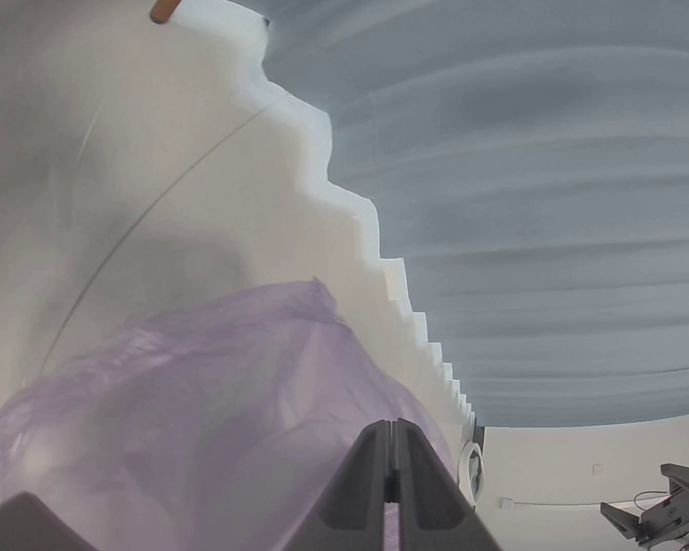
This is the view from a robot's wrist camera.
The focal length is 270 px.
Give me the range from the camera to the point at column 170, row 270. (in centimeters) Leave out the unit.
25.5
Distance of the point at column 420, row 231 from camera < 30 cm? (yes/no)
no
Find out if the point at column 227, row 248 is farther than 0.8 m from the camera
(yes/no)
no
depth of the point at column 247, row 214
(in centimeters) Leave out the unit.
34.3
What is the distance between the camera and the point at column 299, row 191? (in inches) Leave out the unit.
16.8
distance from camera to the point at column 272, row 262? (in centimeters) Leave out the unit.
37.4
